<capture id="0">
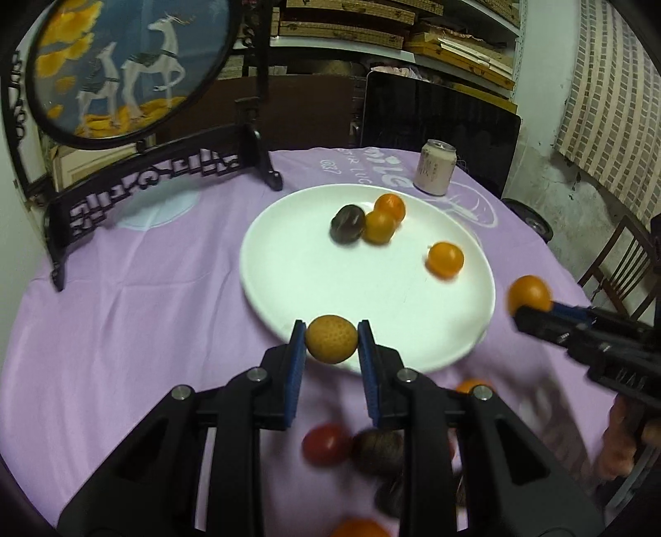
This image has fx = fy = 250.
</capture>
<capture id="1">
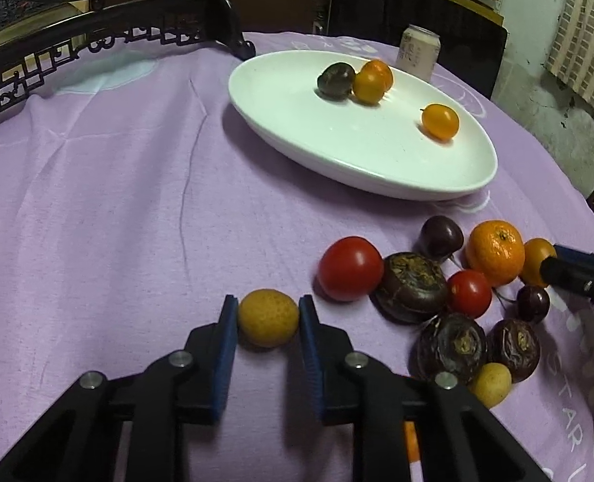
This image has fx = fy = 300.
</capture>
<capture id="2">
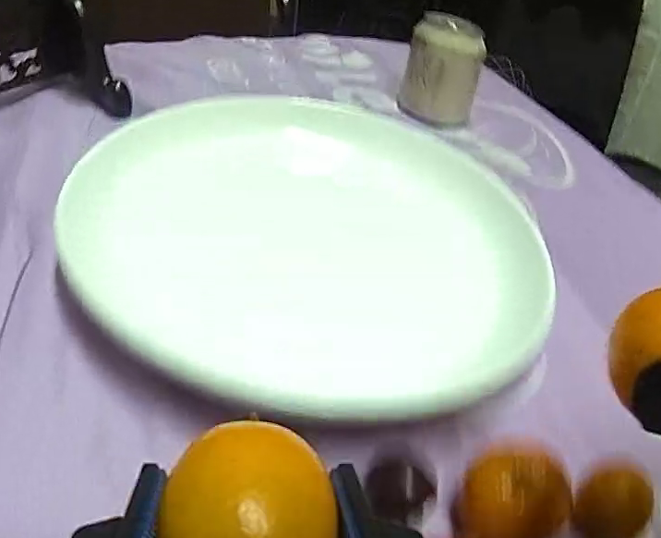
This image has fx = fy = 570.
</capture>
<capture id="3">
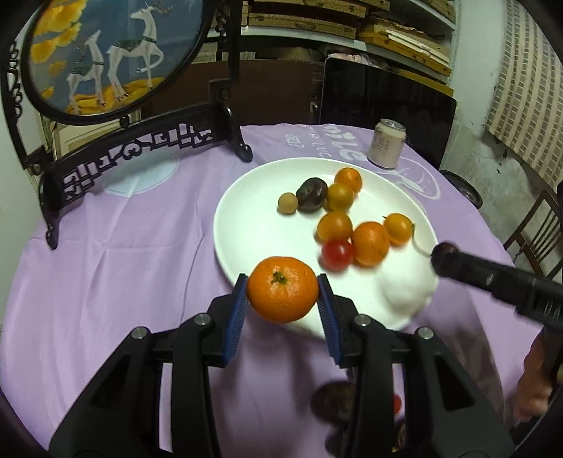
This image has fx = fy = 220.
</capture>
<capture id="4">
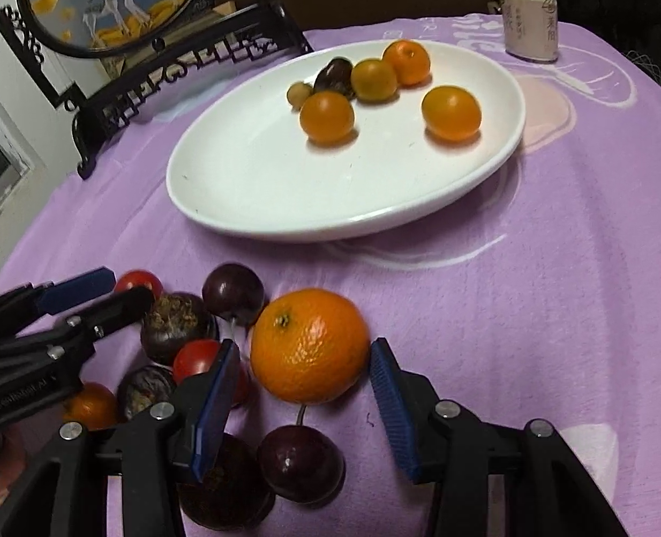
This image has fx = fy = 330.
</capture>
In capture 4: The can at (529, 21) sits 0.216 m from the camera.
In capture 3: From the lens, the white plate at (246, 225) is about 0.237 m away.
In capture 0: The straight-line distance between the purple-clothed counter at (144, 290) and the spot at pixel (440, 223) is 0.358 m.
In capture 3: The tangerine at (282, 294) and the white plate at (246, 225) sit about 0.146 m from each other.
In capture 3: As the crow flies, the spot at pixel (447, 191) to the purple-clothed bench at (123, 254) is 0.559 m.
